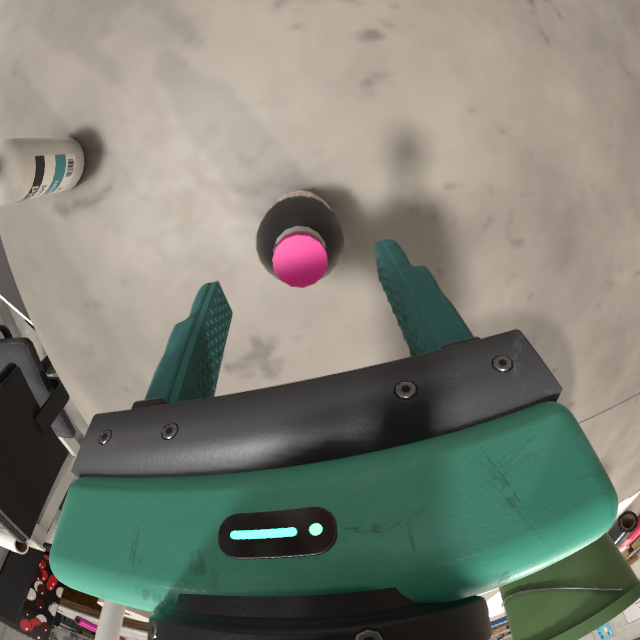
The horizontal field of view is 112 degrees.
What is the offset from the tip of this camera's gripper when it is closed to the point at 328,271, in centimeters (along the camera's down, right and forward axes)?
(-1.2, 1.5, 5.5)

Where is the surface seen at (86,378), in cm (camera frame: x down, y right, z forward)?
(7.8, -31.2, 35.6)

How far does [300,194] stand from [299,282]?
0.281 feet

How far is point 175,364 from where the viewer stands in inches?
4.03

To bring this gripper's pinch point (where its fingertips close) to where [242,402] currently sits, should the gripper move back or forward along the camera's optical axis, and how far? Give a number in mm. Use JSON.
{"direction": "back", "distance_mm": 85}

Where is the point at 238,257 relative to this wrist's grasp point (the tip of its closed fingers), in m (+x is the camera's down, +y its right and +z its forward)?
(-0.041, -0.068, 0.152)

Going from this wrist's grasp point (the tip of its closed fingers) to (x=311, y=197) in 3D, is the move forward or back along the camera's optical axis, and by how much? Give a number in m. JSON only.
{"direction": "forward", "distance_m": 0.058}

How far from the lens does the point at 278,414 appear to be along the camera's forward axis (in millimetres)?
62

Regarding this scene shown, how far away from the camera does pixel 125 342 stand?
33.6 cm

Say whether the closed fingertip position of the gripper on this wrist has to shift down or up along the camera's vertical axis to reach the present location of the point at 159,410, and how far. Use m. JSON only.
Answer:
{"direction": "down", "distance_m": 0.041}

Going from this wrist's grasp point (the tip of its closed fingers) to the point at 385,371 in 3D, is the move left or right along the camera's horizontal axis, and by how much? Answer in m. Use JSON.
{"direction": "right", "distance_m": 0.023}

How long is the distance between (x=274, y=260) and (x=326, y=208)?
0.06 m

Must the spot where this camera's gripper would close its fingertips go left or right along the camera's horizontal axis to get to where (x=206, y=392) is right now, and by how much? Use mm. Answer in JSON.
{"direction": "left", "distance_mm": 30}

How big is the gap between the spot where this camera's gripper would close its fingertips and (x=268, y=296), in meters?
0.18

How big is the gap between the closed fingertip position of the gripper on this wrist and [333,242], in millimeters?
51

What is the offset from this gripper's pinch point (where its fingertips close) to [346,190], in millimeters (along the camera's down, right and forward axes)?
(-98, 34, 130)

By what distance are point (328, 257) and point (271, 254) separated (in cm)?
3.3

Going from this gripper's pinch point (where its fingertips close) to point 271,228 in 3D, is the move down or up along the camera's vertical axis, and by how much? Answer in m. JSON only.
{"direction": "up", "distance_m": 0.034}

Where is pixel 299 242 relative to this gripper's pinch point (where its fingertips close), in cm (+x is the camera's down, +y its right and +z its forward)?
(-1.9, 0.0, 0.7)

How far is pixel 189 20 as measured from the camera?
0.19 meters
